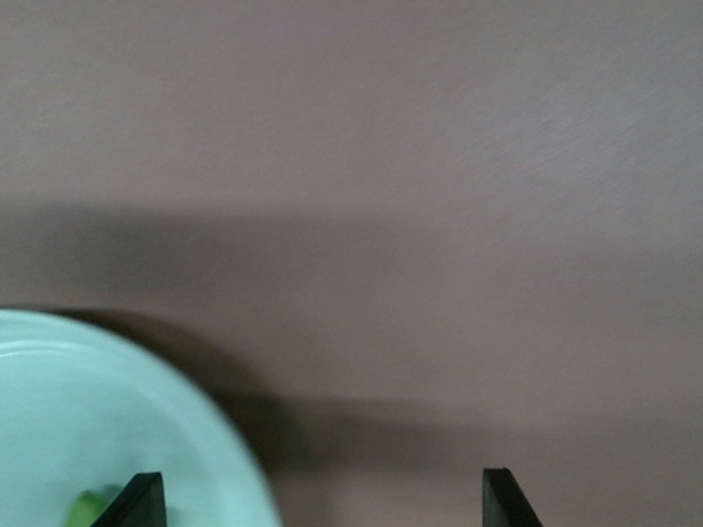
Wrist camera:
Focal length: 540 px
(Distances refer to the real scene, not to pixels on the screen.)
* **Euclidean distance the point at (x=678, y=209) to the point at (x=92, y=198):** 22.1 cm
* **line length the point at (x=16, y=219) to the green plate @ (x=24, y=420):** 8.0 cm
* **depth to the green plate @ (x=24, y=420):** 21.4 cm
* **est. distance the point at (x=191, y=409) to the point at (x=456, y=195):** 13.0 cm
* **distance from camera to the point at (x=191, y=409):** 20.7 cm
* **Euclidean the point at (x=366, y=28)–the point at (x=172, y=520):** 20.6 cm
